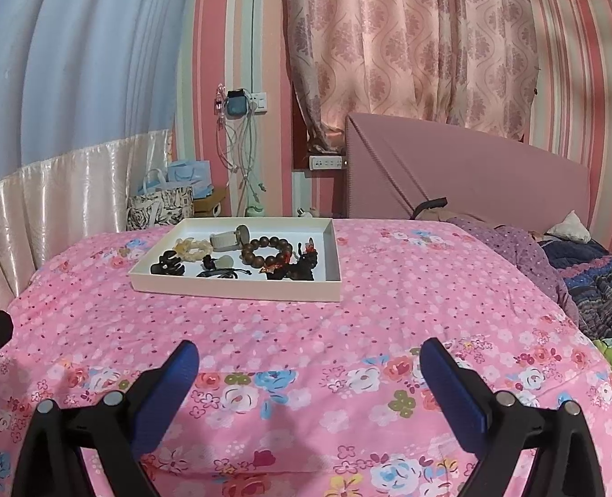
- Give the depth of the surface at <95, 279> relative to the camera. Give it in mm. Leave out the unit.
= 389
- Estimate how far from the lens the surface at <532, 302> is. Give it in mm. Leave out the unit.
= 336
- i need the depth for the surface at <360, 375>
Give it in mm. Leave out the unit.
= 255
